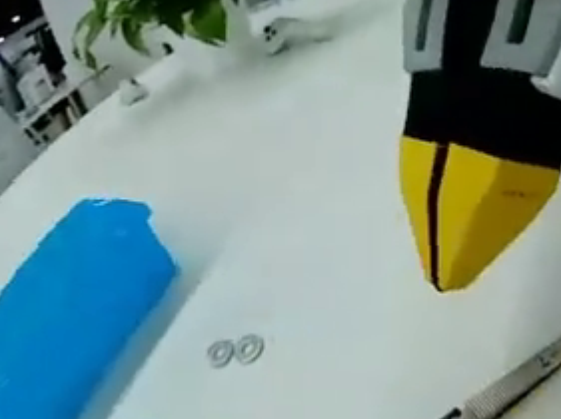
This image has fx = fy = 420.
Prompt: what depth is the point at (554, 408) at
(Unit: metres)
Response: 0.115 metres

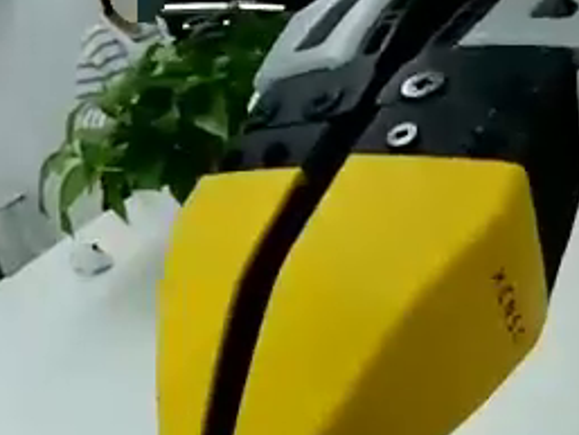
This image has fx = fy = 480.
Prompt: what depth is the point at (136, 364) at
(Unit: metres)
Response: 0.463 metres

